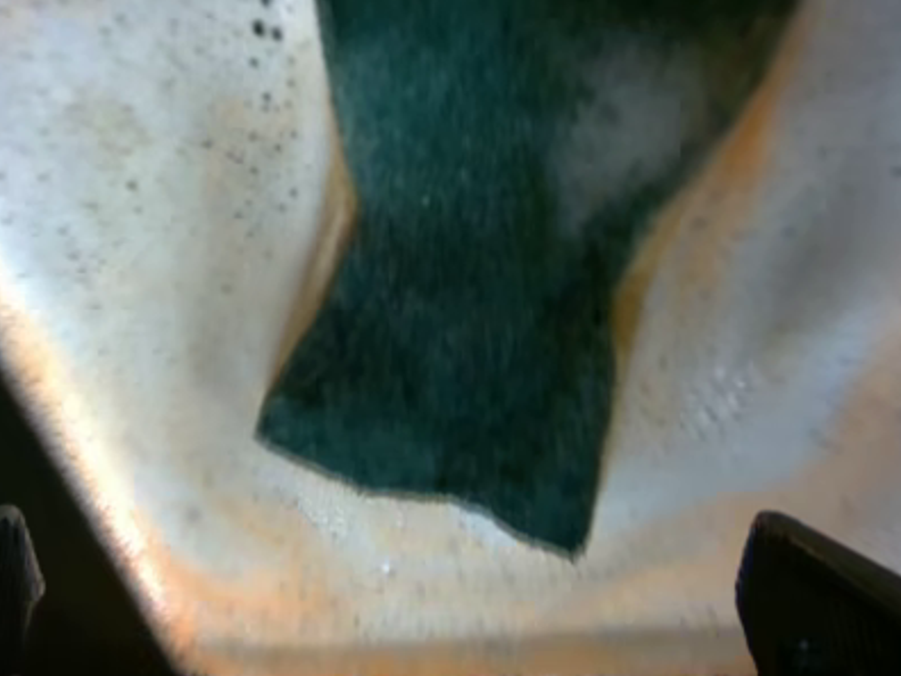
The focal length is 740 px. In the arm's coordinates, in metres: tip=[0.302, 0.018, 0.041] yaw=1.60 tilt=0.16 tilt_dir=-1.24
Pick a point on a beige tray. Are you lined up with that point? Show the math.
Beige tray: pixel (868, 303)
Going straight down, the gripper lands at: (399, 461)
Error right in the image ~ 0.065 m
Error up in the image ~ 0.024 m
Image right, in the arm's axes = (cos(yaw), sin(yaw)) = (cos(1.60), sin(1.60)) = (-0.029, 1.000)
Image up, in the arm's axes = (-sin(yaw), cos(yaw)) = (-1.000, -0.029)
Move = error right * image right + error up * image up = 0.065 * (-0.029, 1.000) + 0.024 * (-1.000, -0.029) = (-0.026, 0.064) m
New position = tip + move = (0.302, 0.018) + (-0.026, 0.064) = (0.276, 0.082) m
Distance to move = sqrt((-0.026)**2 + 0.064**2) = 0.069 m
Lined up (within 0.02 m)? 0.069 >= 0.02, so no
